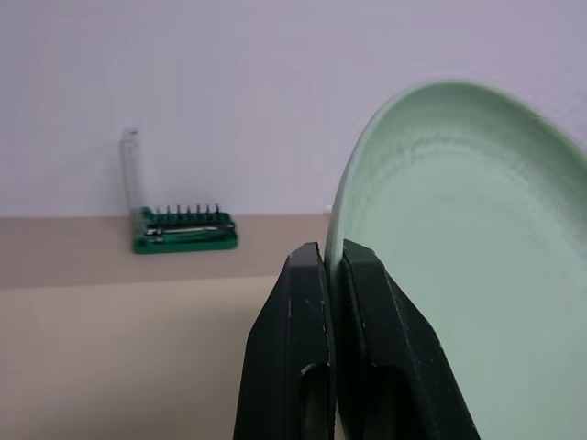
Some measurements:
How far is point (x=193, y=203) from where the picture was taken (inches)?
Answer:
roughly 26.5 in
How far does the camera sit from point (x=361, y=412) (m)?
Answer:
roughly 0.064 m
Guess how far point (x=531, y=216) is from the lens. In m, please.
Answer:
roughly 0.177 m
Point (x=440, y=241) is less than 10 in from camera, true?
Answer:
yes
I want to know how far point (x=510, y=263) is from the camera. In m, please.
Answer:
roughly 0.160 m
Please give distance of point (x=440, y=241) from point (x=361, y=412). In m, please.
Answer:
roughly 0.095 m
